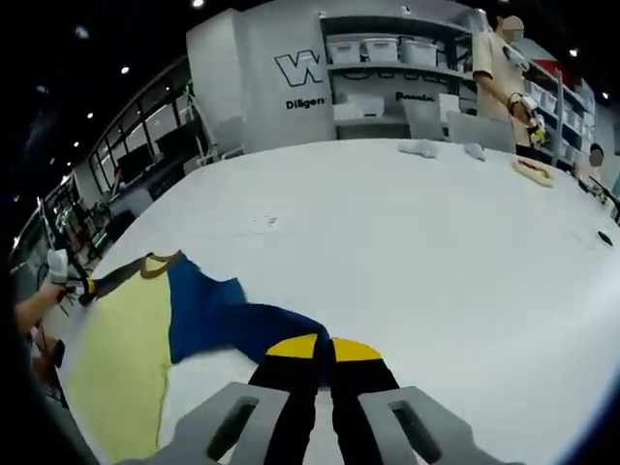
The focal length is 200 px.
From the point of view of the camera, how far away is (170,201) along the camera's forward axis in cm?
61.1

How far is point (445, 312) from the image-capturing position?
18.3 centimetres

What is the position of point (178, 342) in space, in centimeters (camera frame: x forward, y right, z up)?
(18.6, -17.7, -12.3)

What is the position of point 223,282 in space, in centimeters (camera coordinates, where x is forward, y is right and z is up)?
(25.8, -13.6, -5.5)

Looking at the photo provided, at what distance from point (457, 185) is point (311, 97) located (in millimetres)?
2234

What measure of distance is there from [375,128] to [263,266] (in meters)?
2.194

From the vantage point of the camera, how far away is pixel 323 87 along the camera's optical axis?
6.055 feet

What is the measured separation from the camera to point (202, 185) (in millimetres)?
638

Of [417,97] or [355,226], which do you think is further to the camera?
[417,97]

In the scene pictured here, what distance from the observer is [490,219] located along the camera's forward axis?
28.1cm

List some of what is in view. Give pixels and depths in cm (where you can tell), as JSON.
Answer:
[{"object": "yellow blue shirt", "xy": [111, 358]}, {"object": "person", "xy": [499, 58]}, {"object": "table", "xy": [407, 242], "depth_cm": 27.3}, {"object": "garment", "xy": [218, 310], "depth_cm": 21.4}]

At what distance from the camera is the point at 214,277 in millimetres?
273

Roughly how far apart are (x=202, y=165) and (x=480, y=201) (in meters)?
2.555

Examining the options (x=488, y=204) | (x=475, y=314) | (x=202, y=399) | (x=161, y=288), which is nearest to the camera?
(x=202, y=399)

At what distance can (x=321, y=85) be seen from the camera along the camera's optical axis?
1829 mm

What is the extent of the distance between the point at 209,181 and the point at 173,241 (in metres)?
0.363

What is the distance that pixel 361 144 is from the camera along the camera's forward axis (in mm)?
693

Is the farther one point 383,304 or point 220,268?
point 220,268
